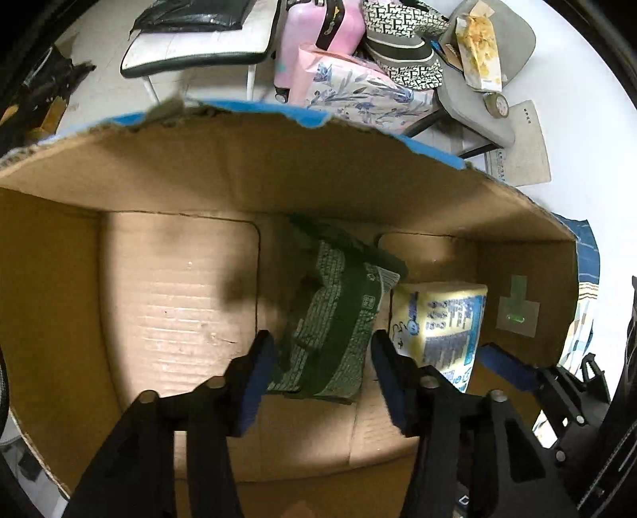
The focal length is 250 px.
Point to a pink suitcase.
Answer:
(315,35)

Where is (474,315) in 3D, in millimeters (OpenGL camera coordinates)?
(109, -32, -148)

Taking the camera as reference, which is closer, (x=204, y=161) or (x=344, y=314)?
(x=204, y=161)

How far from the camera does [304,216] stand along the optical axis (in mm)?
155

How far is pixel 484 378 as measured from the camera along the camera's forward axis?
0.191 metres

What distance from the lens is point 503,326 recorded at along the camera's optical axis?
177 mm

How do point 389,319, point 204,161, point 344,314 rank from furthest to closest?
point 389,319 > point 344,314 > point 204,161

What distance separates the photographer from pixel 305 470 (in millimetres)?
180

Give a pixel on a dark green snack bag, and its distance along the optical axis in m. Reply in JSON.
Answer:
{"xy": [334, 322], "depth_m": 0.131}

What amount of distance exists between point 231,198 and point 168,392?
15.2 centimetres

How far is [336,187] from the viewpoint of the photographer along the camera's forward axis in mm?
95

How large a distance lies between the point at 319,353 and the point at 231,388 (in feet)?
0.216

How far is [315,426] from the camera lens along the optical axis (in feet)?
0.577

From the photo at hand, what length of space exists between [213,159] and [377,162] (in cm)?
5.0

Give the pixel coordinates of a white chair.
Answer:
(199, 44)

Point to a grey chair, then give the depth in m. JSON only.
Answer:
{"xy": [464, 104], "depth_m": 0.602}

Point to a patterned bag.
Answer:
(401, 52)

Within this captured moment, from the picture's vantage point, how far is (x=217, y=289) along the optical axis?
149 millimetres

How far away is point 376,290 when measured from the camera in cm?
13.5

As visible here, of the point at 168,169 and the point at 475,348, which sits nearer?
the point at 168,169

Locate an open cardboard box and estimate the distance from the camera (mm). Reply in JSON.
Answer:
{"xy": [180, 287], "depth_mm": 141}

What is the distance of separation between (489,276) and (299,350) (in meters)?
0.190

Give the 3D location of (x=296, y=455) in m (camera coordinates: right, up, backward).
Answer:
(-0.023, -0.169, -0.175)
